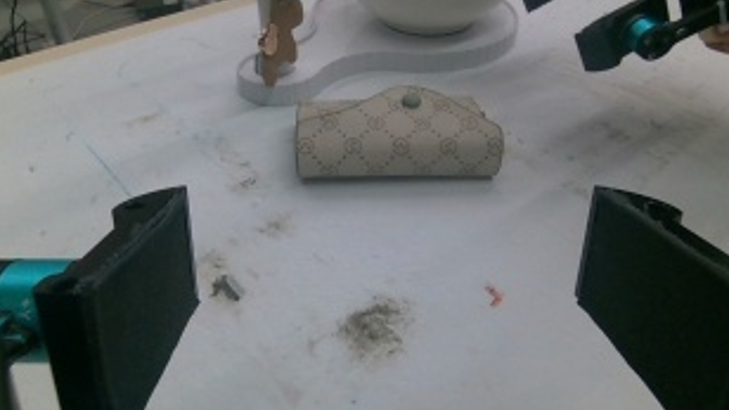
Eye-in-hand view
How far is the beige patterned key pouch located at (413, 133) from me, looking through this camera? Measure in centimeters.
~26.5 centimeters
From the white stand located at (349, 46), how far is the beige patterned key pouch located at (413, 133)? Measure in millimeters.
~141 millimeters
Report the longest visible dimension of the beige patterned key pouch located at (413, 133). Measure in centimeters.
~10.5 centimeters
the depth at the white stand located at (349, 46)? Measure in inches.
~14.8 inches
